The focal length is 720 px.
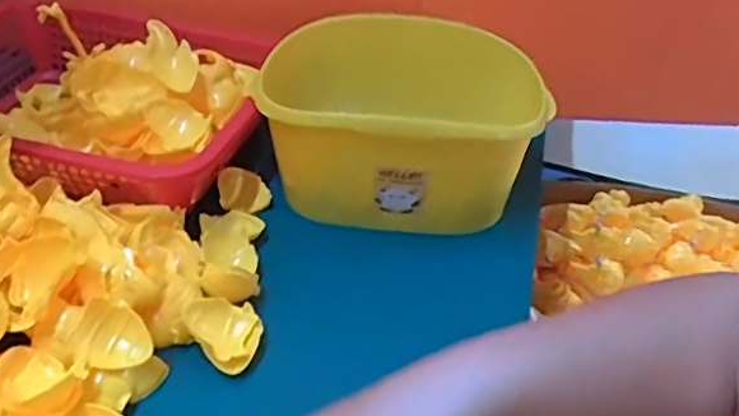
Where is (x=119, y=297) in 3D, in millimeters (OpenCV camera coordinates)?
(-144, 52, 411)

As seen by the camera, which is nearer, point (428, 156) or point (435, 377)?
point (435, 377)

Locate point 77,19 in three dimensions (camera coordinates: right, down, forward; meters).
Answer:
(-0.263, -0.169, 0.646)

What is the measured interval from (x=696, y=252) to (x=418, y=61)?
553 millimetres

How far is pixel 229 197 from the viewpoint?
1.837 ft

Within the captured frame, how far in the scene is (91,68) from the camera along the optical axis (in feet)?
1.719

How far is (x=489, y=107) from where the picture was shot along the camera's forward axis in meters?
0.591

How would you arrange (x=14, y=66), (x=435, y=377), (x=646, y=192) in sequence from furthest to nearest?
(x=646, y=192) > (x=14, y=66) > (x=435, y=377)

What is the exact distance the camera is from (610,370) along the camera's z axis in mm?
352

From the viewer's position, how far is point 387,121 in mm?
459

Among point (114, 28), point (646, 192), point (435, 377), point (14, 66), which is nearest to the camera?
point (435, 377)

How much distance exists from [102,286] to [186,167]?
0.372 feet

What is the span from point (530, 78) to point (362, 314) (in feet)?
0.735

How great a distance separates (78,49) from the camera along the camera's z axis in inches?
21.43

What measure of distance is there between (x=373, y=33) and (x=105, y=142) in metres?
0.220

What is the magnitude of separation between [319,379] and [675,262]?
24.48 inches

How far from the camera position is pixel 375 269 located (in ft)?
1.699

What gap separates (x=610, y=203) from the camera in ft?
3.379

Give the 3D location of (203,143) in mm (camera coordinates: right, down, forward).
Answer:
(-118, -45, 506)

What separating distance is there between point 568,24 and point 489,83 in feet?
0.241

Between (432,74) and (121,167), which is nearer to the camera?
(121,167)

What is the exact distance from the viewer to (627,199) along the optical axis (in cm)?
105.2

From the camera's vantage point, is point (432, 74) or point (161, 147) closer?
point (161, 147)
